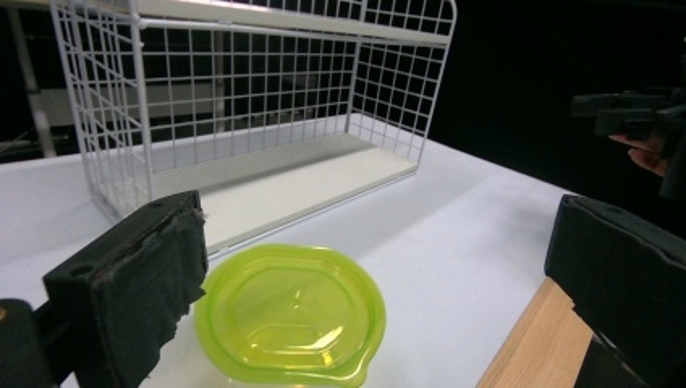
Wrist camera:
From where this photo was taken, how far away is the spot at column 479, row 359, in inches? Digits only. 10.2
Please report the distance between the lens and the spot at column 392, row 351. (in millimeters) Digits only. 252
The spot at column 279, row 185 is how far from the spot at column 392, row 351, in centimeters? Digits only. 23.6
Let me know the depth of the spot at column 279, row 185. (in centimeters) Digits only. 41.9
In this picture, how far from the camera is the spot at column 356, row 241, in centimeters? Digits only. 36.5
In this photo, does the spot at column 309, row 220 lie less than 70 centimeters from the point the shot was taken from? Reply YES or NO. YES
